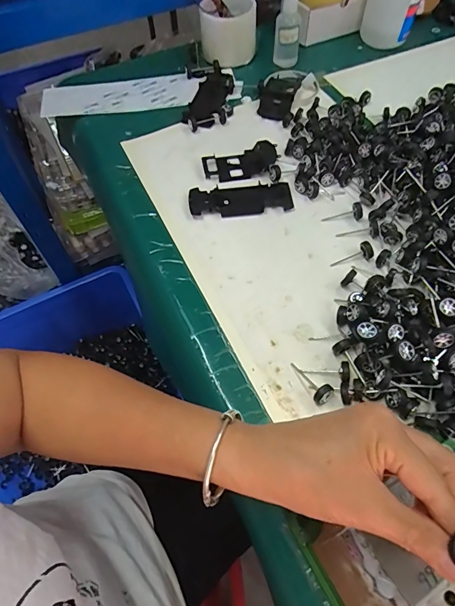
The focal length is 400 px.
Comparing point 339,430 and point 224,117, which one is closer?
point 339,430

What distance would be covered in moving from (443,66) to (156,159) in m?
0.483

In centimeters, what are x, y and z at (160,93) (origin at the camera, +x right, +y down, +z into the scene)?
(-10.4, -32.5, 61.8)

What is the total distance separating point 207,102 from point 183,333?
0.378 m

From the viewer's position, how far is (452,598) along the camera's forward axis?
0.265 m

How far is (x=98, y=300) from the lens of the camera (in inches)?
41.78

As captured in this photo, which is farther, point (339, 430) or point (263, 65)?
point (263, 65)

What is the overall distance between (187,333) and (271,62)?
1.682 ft

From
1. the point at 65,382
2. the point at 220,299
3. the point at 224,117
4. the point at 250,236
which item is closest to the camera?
the point at 65,382

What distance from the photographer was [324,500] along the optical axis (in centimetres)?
21.6

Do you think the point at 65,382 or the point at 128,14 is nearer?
the point at 65,382

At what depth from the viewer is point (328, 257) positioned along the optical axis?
1.469 feet

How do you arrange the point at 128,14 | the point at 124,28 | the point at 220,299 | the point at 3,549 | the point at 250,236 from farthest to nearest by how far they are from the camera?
1. the point at 124,28
2. the point at 128,14
3. the point at 250,236
4. the point at 220,299
5. the point at 3,549

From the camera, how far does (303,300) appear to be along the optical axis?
421 millimetres

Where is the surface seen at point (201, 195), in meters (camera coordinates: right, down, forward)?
(-0.033, -0.134, 0.496)

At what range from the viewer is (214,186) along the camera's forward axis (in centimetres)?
50.4

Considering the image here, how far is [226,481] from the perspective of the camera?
0.783ft

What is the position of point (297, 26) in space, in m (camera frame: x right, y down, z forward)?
(0.105, -0.418, 0.602)

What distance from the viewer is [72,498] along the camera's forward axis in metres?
0.409

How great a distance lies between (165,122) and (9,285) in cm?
77.2

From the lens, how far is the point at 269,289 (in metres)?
0.428

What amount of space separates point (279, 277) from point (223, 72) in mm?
393

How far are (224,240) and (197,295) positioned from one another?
0.084 m
